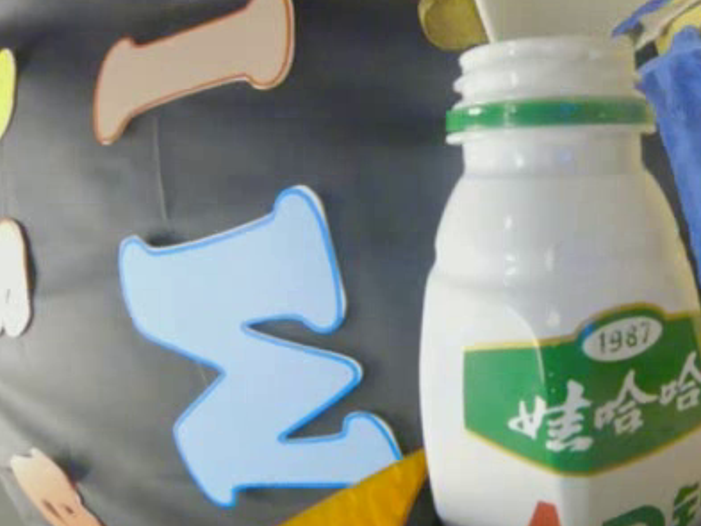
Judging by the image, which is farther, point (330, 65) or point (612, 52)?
point (330, 65)

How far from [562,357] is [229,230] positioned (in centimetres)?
53.3

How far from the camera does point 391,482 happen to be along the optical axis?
0.12m

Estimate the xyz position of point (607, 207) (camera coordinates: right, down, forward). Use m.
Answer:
(0.040, -0.010, 0.082)

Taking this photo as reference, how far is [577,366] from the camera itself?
0.258 ft

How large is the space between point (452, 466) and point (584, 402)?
0.03m

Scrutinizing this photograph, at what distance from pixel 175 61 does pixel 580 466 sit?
2.196 ft

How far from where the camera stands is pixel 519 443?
0.279ft

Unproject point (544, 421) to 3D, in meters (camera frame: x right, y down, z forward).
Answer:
(0.028, 0.028, 0.081)

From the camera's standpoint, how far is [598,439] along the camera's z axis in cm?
8.0

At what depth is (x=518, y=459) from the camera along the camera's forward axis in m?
0.09

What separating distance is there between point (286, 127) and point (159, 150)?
17.5cm

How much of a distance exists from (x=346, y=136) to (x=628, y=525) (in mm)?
500

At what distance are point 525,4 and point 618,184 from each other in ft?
1.06

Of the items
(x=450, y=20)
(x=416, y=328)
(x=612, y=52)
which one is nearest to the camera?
(x=612, y=52)

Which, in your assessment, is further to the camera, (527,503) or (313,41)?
(313,41)

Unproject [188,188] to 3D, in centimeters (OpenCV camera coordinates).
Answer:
(-18.4, -8.6, 61.4)

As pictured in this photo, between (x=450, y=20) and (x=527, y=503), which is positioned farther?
(x=450, y=20)

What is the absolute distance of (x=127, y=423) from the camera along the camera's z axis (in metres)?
0.66

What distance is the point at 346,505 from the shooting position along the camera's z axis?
11.5 centimetres

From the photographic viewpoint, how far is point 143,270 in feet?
2.10

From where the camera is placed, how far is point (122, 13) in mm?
648

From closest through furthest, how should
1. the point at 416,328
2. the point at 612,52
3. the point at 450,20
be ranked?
the point at 612,52 → the point at 450,20 → the point at 416,328
